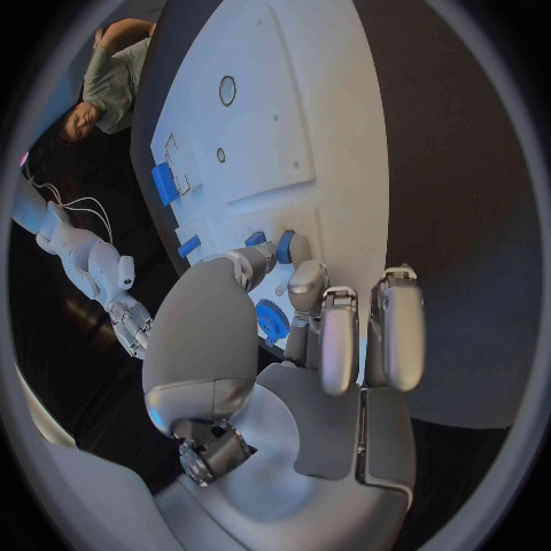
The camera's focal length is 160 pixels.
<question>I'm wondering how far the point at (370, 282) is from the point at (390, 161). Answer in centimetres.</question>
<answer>7.9 cm.</answer>
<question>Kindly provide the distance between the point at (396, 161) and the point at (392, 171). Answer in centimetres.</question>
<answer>0.6 cm.</answer>
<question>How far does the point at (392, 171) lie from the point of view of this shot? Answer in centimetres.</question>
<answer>7.4 cm.</answer>
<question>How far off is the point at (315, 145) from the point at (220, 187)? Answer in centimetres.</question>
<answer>11.2 cm.</answer>
